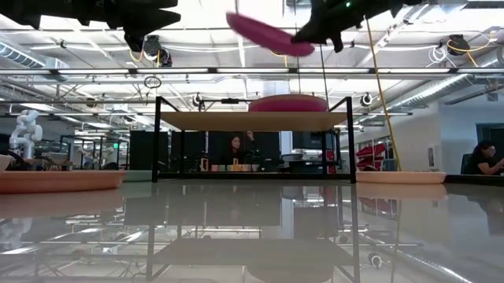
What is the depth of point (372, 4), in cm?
49.4
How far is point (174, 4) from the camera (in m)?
0.368
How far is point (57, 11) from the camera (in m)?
0.364
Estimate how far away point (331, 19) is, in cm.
52.7
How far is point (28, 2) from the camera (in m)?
0.353
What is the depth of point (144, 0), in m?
0.350
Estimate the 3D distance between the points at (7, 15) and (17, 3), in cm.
5.7
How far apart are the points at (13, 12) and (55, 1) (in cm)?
8.5
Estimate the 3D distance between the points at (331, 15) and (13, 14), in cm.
54.1
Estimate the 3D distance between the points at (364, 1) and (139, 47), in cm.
42.7
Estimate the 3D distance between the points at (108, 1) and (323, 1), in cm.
35.7
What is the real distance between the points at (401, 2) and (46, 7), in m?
0.583
